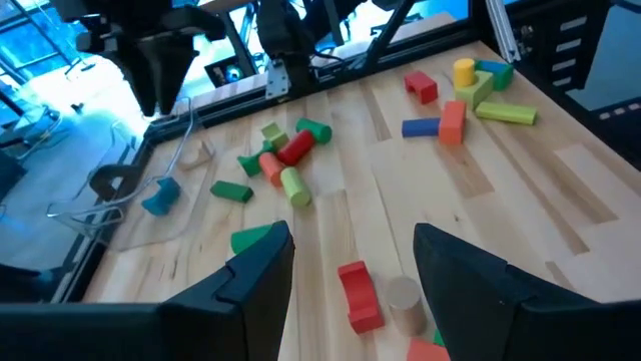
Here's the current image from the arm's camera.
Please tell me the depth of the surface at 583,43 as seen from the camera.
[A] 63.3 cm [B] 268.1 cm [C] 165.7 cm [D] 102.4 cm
[A]

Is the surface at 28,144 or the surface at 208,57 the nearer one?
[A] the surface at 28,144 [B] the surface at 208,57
[B]

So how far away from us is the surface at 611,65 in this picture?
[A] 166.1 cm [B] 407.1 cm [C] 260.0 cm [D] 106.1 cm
[A]

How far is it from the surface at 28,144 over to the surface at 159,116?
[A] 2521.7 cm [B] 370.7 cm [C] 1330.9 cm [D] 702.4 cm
[B]

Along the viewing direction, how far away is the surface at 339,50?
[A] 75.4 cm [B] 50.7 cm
[A]

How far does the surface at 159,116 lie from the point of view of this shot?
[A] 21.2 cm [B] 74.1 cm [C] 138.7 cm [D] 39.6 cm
[B]

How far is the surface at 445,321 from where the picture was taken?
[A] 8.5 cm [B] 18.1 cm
[A]

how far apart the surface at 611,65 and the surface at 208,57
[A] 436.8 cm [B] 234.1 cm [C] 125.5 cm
[B]

